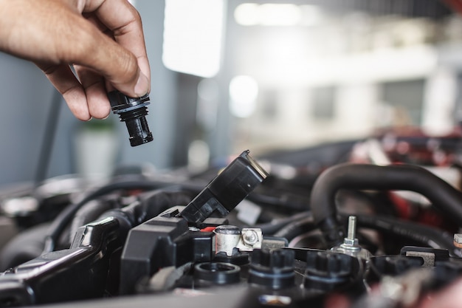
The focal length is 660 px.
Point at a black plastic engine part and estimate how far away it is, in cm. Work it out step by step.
Pixel: (161, 248)
Edges: (120, 268), (224, 221)
Apparent span = √((224 - 120)² + (268 - 221)²) = 114 px
Actual span ≈ 7.5 cm
Depth = focal length × actual span / apparent span = 660 × 7.5 / 114 = 43.4 cm
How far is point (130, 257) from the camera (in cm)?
41.9
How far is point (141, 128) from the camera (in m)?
0.536
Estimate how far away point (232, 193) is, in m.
0.482
